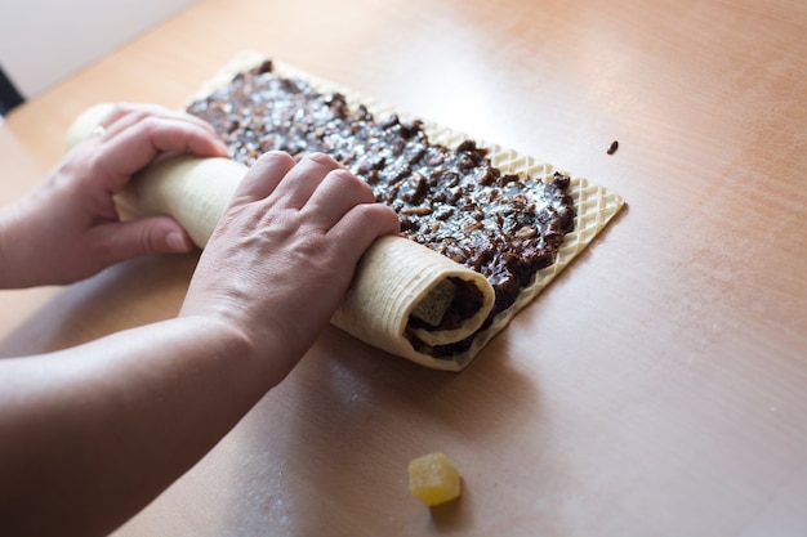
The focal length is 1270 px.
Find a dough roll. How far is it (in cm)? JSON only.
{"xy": [380, 280], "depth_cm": 69.4}
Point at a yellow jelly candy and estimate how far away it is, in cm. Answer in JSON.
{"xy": [433, 479], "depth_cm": 65.1}
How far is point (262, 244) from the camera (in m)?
0.70
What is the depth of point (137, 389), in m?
0.62
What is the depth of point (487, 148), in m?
0.81
